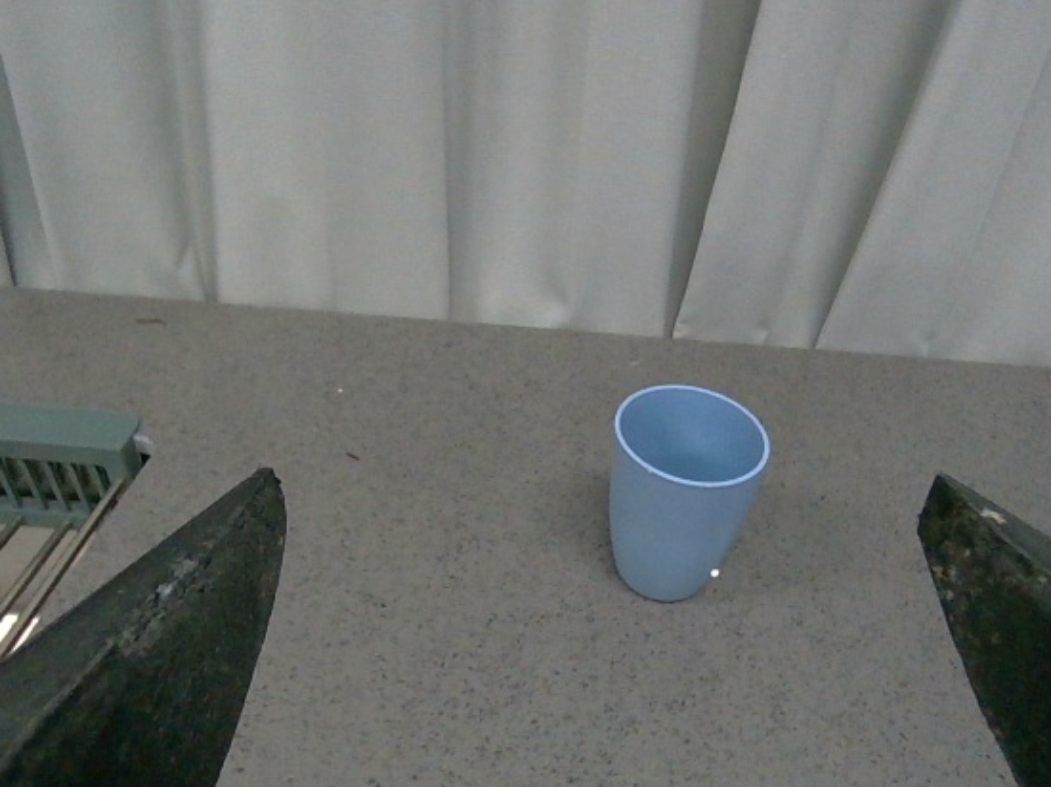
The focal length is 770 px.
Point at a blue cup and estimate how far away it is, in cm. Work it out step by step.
Pixel: (690, 457)
Edges: (679, 598), (696, 389)
Apparent size = √((696 - 679)² + (598 - 389)²) = 210 px
Real size ≈ 11.5 cm
Depth = focal length · real size / apparent size = 770 · 11.5 / 210 = 42.2 cm
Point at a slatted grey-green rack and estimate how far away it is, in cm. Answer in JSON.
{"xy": [16, 467], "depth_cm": 49.5}
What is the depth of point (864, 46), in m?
0.53
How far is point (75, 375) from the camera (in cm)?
56.7
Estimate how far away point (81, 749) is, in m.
0.06
